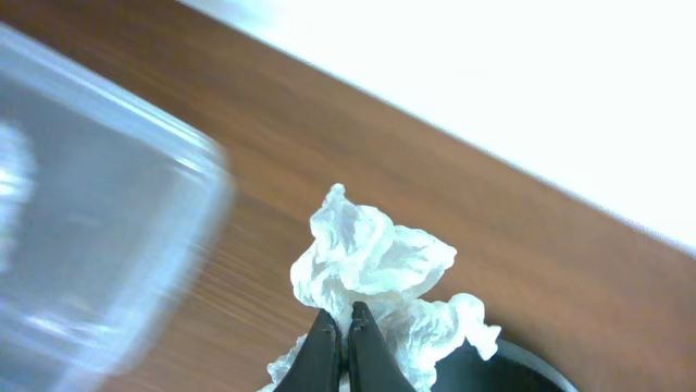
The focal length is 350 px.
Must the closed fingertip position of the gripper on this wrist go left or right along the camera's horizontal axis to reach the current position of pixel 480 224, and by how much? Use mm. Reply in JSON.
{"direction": "right", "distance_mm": 130}

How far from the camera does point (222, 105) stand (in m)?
0.324

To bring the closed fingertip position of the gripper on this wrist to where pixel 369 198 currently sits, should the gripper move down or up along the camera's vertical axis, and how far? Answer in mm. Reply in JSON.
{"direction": "up", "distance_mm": 32}

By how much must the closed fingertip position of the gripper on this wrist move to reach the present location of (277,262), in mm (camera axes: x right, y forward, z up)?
(-62, 215, -24)

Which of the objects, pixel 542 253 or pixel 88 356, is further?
pixel 542 253

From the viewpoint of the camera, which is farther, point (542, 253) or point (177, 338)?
point (542, 253)

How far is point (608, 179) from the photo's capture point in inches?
14.84

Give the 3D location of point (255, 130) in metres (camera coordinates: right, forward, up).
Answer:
(-0.087, 0.325, 0.061)

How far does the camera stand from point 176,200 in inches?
11.89

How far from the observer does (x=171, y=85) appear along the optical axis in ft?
1.046

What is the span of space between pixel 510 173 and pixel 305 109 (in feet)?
0.712

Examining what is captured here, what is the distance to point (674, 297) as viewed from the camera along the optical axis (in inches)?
14.63

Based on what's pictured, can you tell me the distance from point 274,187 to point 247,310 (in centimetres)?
10.9

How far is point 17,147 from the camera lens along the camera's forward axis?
11.32 inches

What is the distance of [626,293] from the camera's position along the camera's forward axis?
363 millimetres

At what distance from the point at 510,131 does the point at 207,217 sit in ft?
1.002

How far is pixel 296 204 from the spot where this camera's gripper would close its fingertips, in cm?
23.2

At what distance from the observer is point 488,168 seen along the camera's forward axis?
1.173 feet

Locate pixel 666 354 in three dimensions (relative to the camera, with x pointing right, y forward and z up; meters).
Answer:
(0.326, 0.360, -0.162)

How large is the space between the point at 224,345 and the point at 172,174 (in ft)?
0.498

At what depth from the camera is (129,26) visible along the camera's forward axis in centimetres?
32.1

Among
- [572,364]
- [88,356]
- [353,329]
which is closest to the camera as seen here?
[353,329]

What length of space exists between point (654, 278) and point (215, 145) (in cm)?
46.6

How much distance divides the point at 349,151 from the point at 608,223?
0.286 m

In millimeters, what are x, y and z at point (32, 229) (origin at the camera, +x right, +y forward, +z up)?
(-254, 280, -26)

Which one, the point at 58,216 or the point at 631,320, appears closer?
the point at 58,216

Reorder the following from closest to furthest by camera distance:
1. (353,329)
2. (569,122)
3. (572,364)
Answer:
(353,329)
(569,122)
(572,364)
